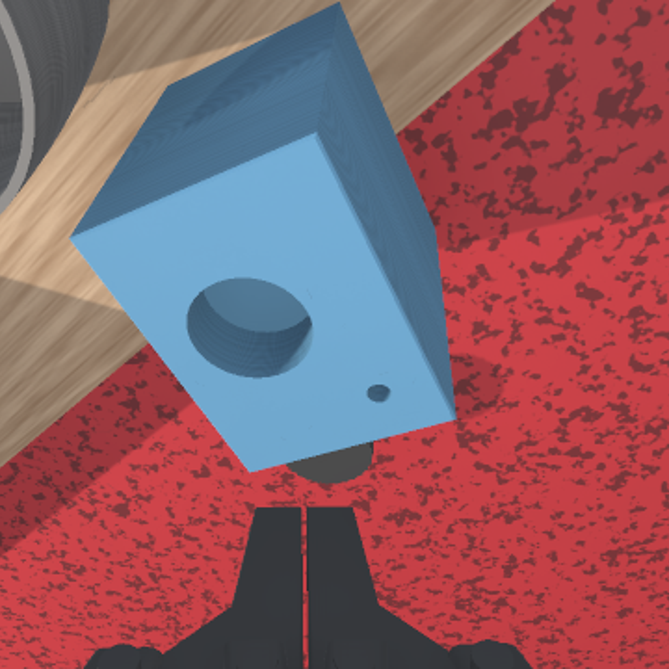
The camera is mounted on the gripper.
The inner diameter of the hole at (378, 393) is 0.5 cm.
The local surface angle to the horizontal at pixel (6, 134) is 83°.
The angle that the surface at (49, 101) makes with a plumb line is 2°.
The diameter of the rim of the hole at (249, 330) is 2.5 cm.
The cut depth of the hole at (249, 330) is 1.5 cm.
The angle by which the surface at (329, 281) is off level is 0°.
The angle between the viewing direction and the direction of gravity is 39°.
